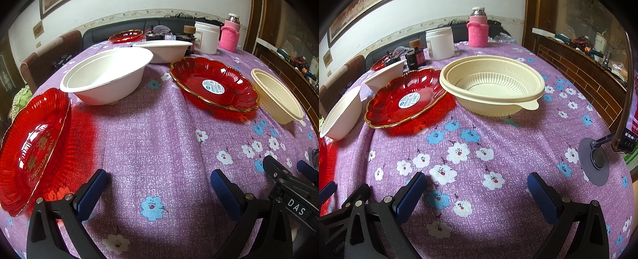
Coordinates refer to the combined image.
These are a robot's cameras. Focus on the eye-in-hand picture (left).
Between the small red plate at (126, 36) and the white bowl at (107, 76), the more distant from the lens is the small red plate.
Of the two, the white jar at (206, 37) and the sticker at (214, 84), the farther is the white jar.
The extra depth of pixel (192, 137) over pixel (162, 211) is 2.6 cm.
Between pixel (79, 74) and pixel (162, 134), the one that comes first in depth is pixel (162, 134).
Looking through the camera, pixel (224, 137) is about 13.7 cm away.
